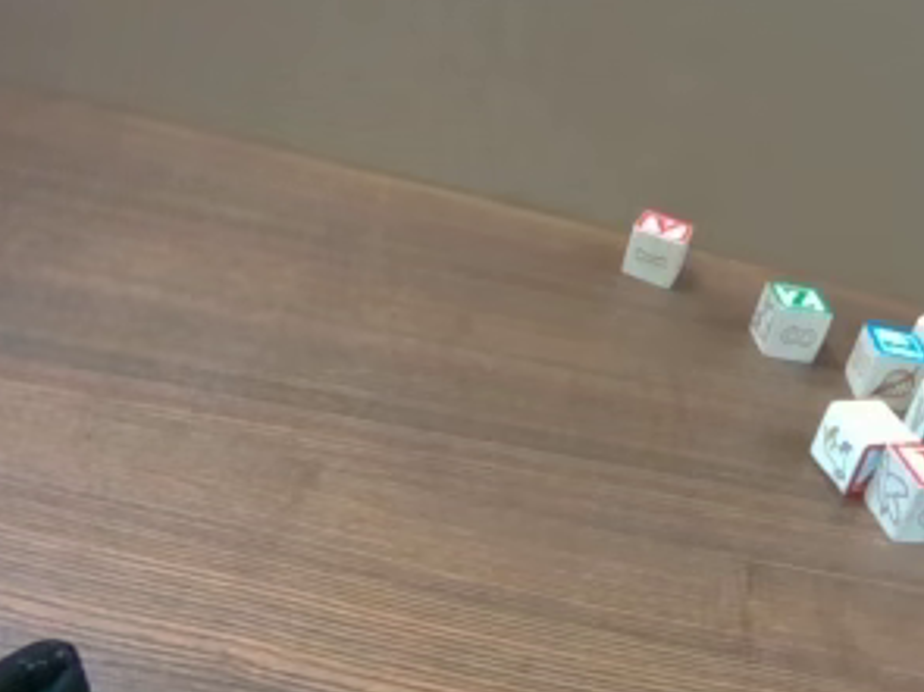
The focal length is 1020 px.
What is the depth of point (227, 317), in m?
0.447
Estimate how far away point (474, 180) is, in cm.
62.3
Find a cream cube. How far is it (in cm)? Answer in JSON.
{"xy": [859, 430], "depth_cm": 43.9}
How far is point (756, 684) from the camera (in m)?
0.336
